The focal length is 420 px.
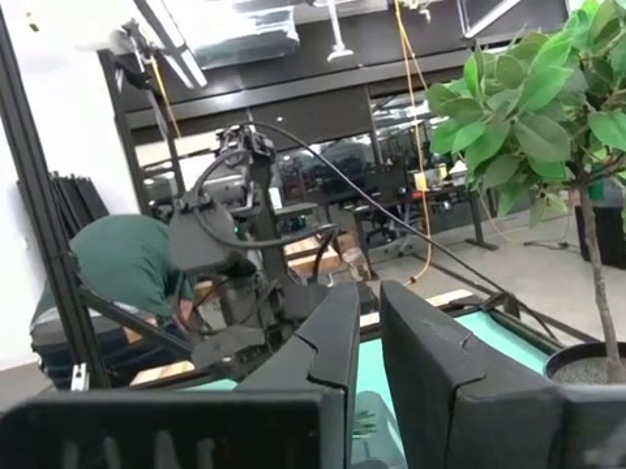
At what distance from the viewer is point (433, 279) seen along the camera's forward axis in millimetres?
3680

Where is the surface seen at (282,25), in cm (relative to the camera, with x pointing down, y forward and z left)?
(-193.6, 391.1, 27.8)

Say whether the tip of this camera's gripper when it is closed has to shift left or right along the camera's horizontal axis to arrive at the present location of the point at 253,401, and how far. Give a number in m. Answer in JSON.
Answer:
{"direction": "left", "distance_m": 0.021}

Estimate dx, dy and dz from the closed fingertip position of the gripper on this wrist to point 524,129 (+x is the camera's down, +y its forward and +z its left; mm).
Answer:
(-91, 178, -131)

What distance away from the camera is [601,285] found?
0.365 metres

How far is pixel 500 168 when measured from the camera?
0.321 m

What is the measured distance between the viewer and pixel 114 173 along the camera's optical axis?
3.714 m

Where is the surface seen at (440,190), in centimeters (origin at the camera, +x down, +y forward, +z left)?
(-45.3, 431.5, -131.7)

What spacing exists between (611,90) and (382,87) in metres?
4.673

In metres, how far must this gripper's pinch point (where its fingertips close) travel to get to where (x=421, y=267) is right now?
4.092

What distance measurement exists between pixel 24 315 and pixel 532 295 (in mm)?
4005

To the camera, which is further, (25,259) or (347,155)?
(347,155)

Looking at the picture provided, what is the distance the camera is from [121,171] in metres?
3.717

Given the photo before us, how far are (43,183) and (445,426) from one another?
0.788 meters

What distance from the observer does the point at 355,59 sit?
4607 millimetres

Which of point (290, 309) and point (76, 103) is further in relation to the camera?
point (76, 103)

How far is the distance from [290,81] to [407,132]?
4.652 ft

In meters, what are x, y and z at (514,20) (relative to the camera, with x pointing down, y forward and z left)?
(-2.452, 4.668, -2.305)

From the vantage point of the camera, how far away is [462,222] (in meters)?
4.683

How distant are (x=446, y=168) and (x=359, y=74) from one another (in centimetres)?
141.0

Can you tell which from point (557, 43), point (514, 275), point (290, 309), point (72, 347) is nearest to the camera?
point (557, 43)

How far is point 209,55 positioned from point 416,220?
2714 mm

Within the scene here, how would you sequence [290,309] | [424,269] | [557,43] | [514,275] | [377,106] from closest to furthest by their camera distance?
1. [557,43]
2. [290,309]
3. [514,275]
4. [424,269]
5. [377,106]

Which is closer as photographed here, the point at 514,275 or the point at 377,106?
the point at 514,275

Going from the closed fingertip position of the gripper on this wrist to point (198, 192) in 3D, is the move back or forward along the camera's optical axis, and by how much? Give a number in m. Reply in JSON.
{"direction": "forward", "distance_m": 0.288}

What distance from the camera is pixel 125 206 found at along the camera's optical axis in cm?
375.2

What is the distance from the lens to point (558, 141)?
271 millimetres
